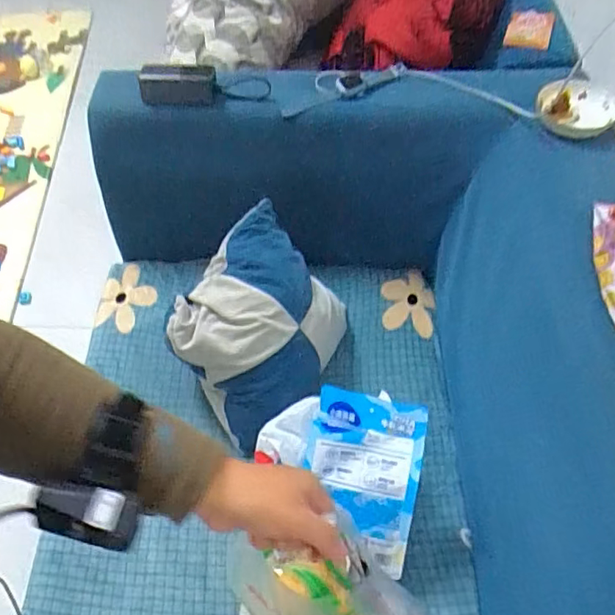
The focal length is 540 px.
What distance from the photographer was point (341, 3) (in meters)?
1.352

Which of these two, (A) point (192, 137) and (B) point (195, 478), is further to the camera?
(A) point (192, 137)

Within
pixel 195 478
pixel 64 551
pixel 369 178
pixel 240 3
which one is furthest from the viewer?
pixel 240 3

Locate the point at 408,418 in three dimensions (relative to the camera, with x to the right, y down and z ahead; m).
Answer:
(0.137, 0.153, 0.758)

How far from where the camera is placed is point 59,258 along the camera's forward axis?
1.637m

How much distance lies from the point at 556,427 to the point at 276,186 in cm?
64.1

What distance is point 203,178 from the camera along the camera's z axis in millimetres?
1055

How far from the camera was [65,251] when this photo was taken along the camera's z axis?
164.8 centimetres

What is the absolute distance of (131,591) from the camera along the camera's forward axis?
75.4 cm

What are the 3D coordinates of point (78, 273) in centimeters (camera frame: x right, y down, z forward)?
(-71.0, -10.5, 163.1)

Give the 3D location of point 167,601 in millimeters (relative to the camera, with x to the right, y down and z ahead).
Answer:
(-202, 423, 752)

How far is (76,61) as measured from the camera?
1.897 meters

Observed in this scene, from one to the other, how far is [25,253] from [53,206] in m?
0.205

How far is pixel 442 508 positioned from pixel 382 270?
1.522 ft

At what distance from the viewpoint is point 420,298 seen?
3.518 feet

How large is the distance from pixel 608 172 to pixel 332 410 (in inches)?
21.63

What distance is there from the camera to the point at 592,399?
0.778 m

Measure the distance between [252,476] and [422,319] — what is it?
713 mm

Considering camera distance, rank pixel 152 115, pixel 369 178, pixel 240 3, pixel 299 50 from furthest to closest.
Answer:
pixel 299 50 → pixel 240 3 → pixel 369 178 → pixel 152 115

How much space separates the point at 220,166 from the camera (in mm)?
1037

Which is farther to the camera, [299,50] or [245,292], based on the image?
[299,50]

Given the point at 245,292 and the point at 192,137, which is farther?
the point at 192,137

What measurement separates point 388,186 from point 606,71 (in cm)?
37.4
